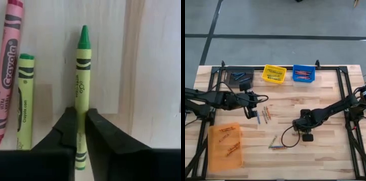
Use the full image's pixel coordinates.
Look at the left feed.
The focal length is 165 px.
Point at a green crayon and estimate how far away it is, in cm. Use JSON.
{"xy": [81, 80], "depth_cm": 9.6}
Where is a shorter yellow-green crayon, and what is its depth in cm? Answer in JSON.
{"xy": [24, 100], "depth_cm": 9.7}
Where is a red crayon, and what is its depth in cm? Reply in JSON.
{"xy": [7, 65], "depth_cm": 9.4}
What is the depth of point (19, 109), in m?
0.100
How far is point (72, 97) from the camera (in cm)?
10.6
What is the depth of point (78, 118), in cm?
10.1
